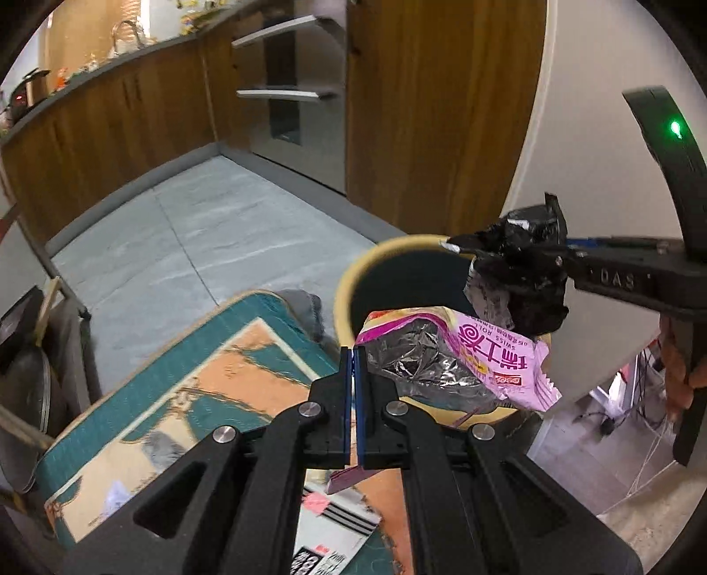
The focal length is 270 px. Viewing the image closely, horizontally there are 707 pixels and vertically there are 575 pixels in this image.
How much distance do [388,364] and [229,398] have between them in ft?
0.66

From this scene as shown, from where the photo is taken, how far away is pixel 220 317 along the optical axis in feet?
1.00

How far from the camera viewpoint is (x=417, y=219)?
58.7cm

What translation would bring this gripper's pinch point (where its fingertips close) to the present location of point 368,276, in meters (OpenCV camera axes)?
(0.022, -0.052, 0.207)

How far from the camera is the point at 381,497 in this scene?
0.18 meters

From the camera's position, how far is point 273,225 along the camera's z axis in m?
0.83

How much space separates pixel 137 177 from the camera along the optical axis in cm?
100.6

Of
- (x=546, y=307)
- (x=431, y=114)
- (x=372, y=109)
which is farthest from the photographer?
(x=372, y=109)

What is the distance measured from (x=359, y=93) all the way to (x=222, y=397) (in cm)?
61.7

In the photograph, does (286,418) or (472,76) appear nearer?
(286,418)

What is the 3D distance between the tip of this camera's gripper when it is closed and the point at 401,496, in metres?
0.16

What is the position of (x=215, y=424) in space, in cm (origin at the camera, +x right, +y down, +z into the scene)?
(-13.5, 13.4, 22.4)

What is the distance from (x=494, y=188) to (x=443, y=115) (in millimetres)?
160

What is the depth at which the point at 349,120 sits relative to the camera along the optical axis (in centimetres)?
55.5

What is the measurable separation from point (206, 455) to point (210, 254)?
801mm

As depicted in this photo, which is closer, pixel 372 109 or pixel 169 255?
pixel 372 109

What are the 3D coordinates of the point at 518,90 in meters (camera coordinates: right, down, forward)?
(0.255, -0.304, 0.270)

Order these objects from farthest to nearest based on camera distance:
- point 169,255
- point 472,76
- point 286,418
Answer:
point 169,255 > point 472,76 > point 286,418

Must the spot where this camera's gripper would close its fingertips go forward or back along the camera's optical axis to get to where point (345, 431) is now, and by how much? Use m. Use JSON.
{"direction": "back", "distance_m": 0.058}

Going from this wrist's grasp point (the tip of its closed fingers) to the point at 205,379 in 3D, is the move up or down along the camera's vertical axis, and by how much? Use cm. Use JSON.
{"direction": "down", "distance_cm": 6.2}

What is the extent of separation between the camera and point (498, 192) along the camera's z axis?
1.336 ft

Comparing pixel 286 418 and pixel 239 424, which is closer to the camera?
pixel 286 418

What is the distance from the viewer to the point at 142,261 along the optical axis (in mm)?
723

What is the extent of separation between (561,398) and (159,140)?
71.11 inches

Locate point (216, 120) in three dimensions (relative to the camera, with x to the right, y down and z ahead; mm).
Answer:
(-712, -899, 1113)

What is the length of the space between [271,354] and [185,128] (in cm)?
144.7

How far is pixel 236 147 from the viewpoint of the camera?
110.0 centimetres
